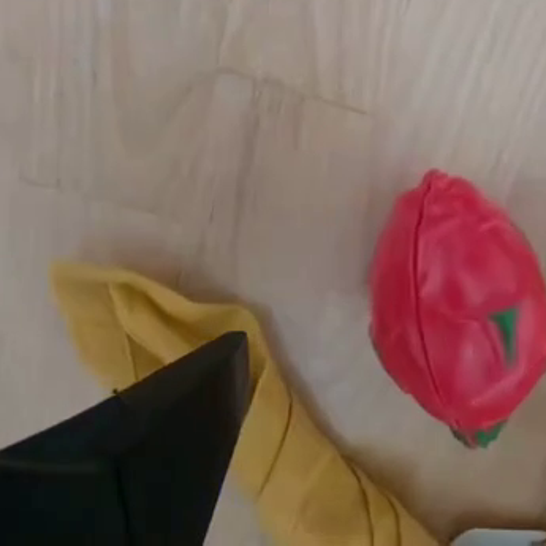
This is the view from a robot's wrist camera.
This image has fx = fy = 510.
Sliding the camera sideways to centre the red fruit seen at column 462, row 323, which way should it move, left or right?
(A) right
(B) left
Answer: (A)
In photo terms, if a rope tied to the red fruit seen at column 462, row 323 is pulled leftwards, does the red fruit seen at column 462, row 323 move toward the centre or away from the centre?
(A) away from the centre
(B) toward the centre
Answer: (B)
